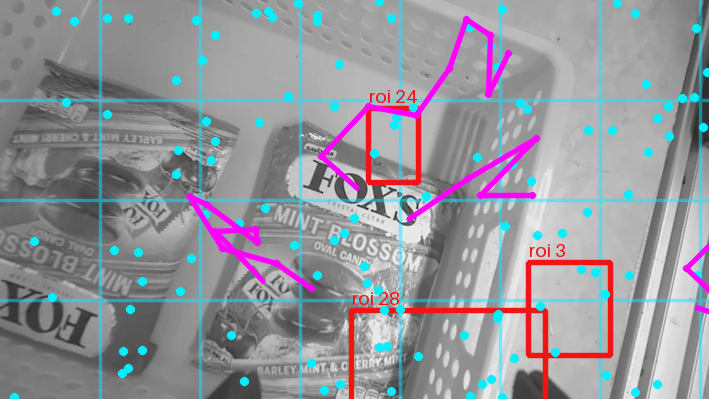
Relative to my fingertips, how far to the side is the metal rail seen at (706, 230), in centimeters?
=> Right: 25.3 cm.
